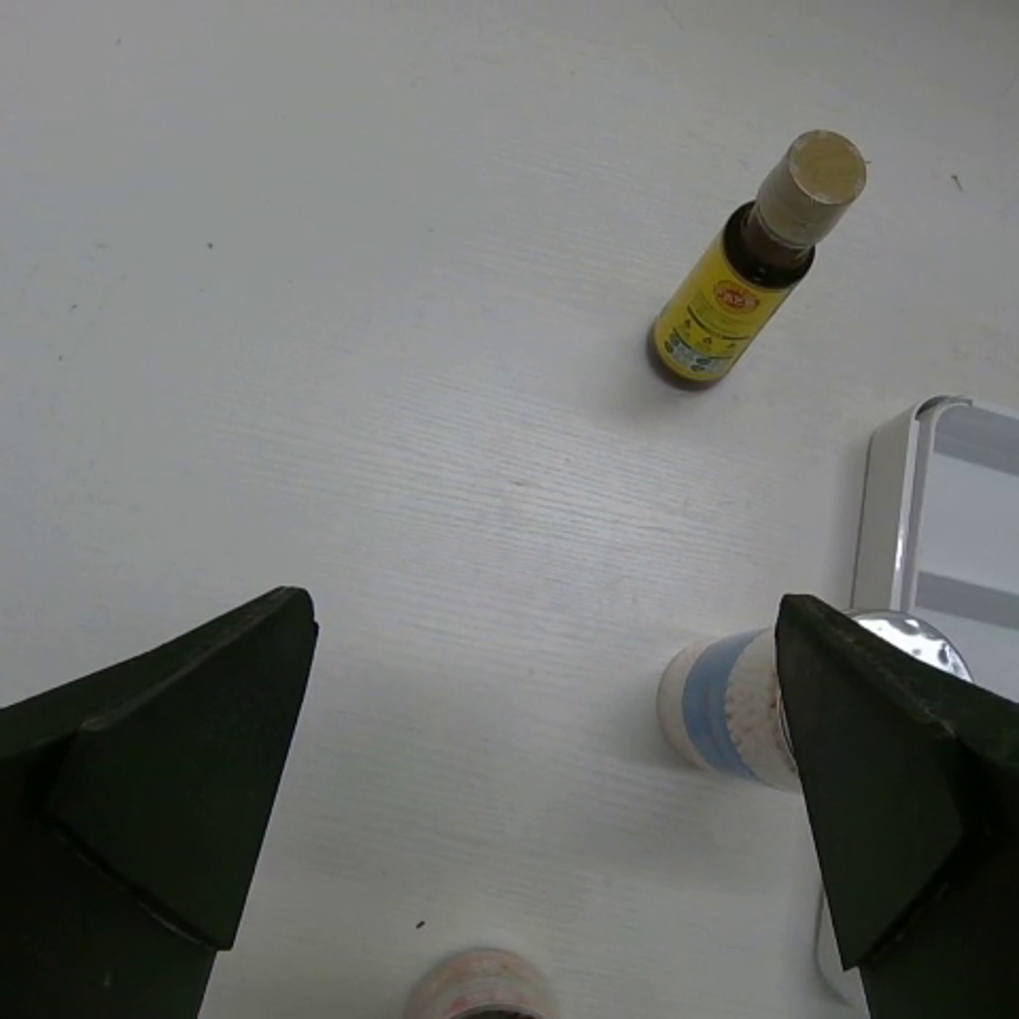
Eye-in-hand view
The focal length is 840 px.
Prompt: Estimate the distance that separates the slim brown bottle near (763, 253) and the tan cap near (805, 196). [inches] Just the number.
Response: 1.4

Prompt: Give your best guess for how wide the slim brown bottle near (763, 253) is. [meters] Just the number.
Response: 0.034

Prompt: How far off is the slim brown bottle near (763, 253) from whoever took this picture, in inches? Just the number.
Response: 11.9

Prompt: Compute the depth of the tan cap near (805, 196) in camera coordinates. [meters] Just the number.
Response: 0.268

